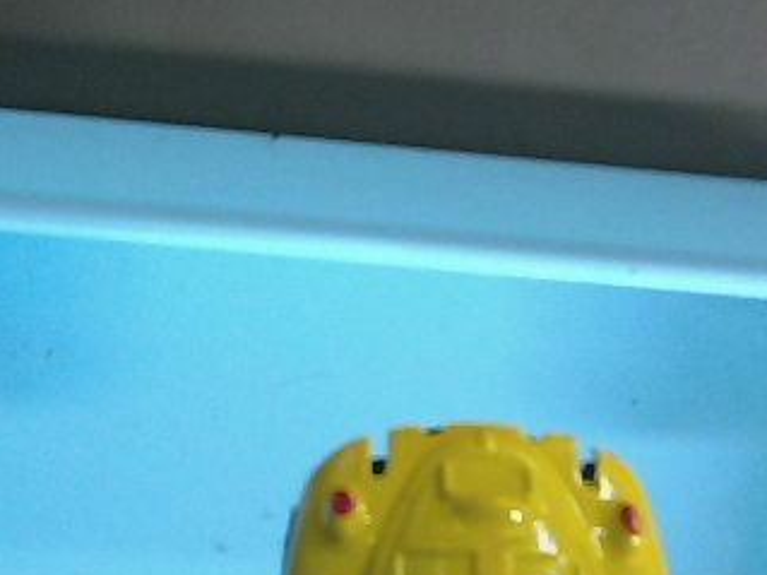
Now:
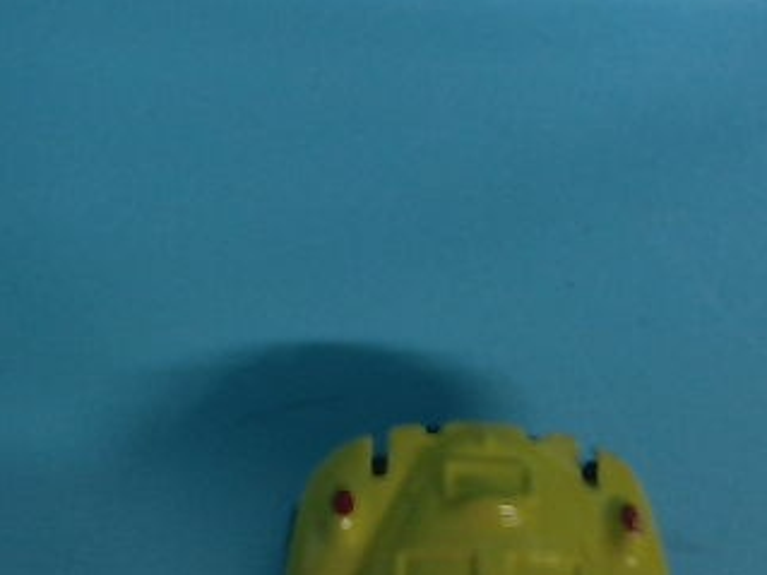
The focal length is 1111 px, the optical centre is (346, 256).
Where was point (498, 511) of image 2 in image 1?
moved
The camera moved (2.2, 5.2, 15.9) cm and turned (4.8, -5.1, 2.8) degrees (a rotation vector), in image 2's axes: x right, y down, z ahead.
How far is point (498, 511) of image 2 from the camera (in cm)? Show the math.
Same point in image 1: it moved, so can't triangulate
Estimated depth: about 11.9 cm
